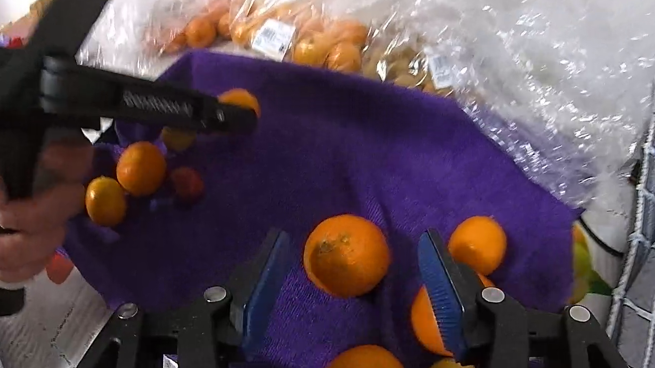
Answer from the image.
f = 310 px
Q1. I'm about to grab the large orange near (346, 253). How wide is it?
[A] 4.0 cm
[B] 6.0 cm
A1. A

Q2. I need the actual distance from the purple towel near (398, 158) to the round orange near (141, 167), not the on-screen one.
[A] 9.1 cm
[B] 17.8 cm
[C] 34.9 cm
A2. B

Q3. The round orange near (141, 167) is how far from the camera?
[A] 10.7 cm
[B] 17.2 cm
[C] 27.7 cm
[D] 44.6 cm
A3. B

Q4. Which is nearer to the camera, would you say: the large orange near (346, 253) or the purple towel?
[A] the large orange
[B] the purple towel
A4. A

